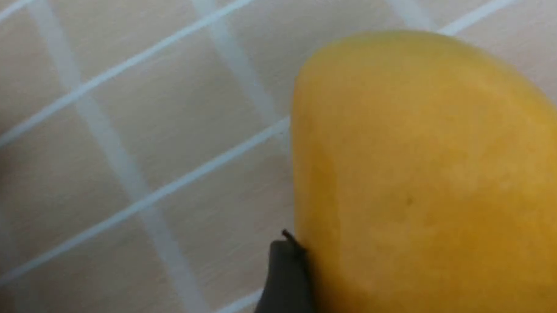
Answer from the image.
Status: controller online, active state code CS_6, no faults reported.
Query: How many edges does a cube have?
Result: A cube has twelve edges.
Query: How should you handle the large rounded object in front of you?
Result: Grip it gently around its sides so that you don't dent or bruise it.
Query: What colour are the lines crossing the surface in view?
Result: White or pale grey
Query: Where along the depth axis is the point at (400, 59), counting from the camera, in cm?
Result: 12 cm
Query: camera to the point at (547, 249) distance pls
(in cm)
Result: 10 cm
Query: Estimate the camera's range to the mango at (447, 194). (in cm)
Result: 10 cm
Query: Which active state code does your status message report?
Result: CS_6
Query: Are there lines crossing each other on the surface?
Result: Yes, pale lines cross one another on the surface.
